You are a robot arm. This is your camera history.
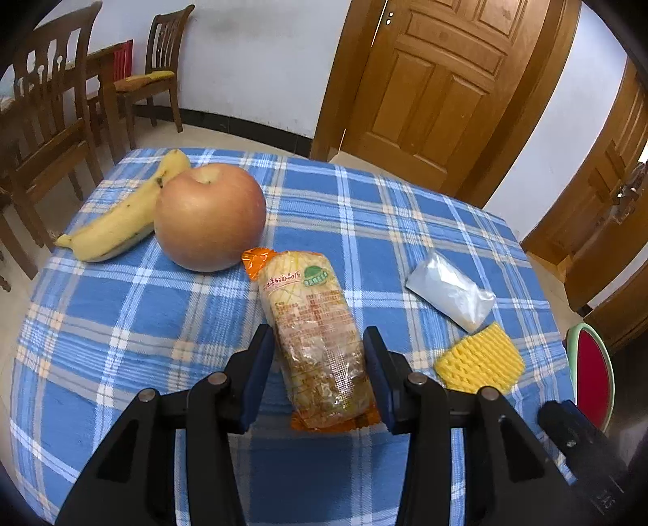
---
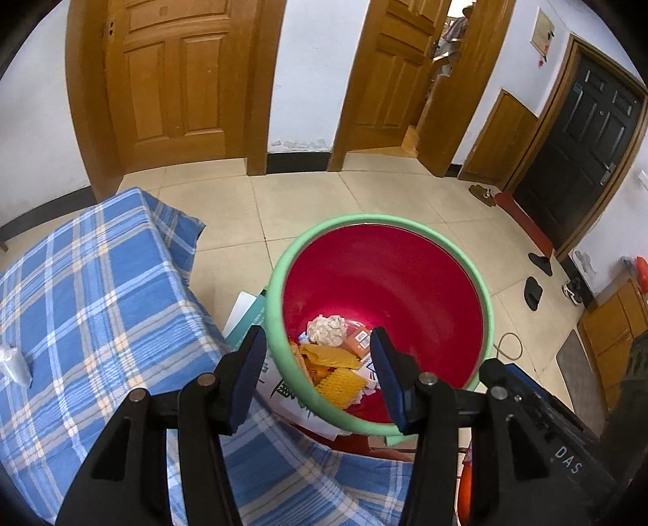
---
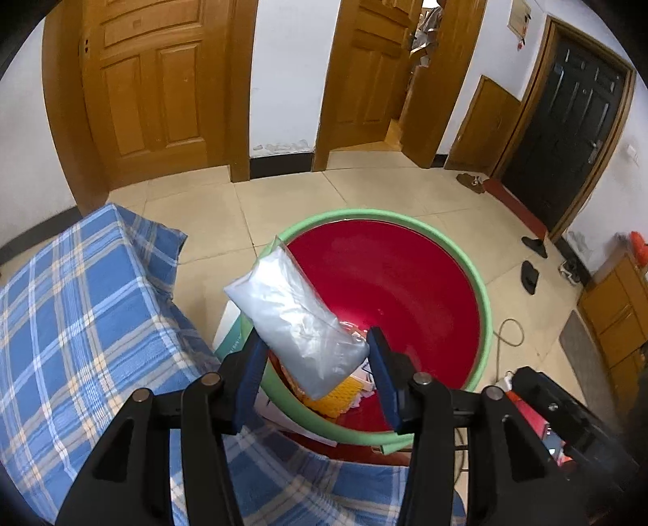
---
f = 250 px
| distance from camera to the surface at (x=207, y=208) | 102 centimeters |
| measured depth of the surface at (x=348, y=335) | 11 centimeters |
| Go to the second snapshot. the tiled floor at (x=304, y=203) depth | 113 centimeters |
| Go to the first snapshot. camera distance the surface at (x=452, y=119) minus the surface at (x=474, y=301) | 86 centimeters |
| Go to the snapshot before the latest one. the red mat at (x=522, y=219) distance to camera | 162 centimeters |
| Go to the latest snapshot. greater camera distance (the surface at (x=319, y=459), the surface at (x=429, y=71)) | The surface at (x=429, y=71) |
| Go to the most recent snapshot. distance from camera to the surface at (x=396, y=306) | 37 centimeters |
